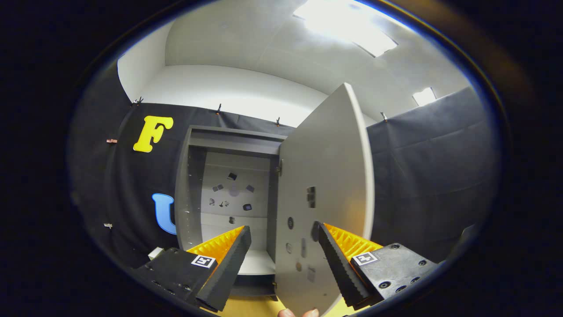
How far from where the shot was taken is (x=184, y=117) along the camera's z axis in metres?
0.748

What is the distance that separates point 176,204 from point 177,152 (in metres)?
0.489

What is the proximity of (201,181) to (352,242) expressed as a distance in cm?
71.9

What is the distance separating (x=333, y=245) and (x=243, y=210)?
0.659 m

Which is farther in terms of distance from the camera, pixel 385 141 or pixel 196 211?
pixel 385 141

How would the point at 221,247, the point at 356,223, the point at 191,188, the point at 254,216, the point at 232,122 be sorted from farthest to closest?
the point at 232,122 > the point at 254,216 > the point at 191,188 > the point at 356,223 > the point at 221,247

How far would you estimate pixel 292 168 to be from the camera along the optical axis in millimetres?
393

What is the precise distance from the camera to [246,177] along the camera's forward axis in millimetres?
732

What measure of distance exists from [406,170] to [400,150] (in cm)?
15.2

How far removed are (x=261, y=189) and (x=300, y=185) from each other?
0.446 m

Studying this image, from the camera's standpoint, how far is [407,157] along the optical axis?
0.651 meters

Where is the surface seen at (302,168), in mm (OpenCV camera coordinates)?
(39, 12, 335)

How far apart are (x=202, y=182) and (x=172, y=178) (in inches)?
8.35

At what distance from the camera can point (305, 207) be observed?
0.292 m

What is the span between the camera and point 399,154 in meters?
0.719

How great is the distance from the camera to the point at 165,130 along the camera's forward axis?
2.198 feet

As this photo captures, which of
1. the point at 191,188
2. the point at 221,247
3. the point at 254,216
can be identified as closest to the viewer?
the point at 221,247

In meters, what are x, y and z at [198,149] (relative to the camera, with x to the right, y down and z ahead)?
(-0.378, -0.076, 0.541)

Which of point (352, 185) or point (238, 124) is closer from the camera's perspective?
point (352, 185)

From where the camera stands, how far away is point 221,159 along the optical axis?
28.18 inches

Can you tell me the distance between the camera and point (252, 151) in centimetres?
50.8

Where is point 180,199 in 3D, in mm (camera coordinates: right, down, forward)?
(-350, 134, 374)

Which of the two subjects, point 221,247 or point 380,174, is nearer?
point 221,247
